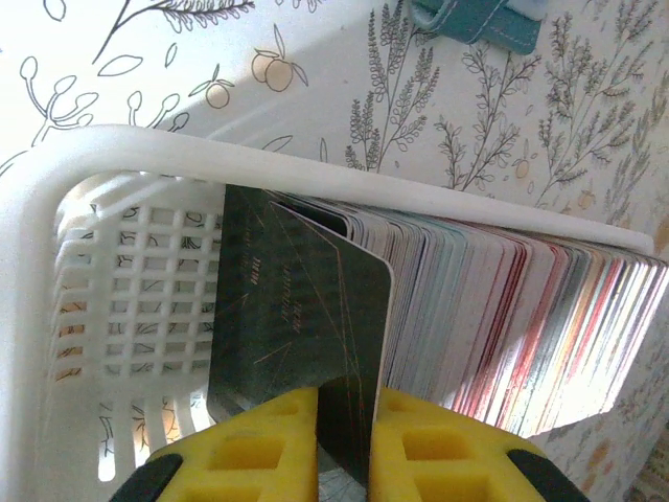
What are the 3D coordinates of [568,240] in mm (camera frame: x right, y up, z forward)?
(91, 4, 160)

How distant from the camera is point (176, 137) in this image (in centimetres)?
8.1

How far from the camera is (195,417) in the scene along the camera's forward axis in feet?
0.493

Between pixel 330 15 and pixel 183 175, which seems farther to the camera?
pixel 330 15

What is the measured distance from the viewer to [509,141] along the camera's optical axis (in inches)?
7.42

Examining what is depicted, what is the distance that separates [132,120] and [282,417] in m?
0.088

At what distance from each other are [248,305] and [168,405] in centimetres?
5.7

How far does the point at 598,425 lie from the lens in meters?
0.382

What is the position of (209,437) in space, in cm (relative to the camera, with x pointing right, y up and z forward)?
(-2.1, -3.1, 6.8)

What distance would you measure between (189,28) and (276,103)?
3.1cm

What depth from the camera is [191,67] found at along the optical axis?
11.3 cm

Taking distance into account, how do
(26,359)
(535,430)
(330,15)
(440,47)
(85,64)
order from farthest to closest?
(535,430) → (440,47) → (330,15) → (85,64) → (26,359)

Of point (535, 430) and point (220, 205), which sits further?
point (535, 430)

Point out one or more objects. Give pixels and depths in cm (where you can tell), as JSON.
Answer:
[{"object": "credit cards", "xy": [502, 313], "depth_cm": 13.0}, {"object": "white mesh tray", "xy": [136, 158]}]

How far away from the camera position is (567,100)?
20.0cm

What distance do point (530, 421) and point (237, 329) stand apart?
0.129 m

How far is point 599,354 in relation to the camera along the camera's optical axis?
181 millimetres

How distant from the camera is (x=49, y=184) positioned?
0.072 meters
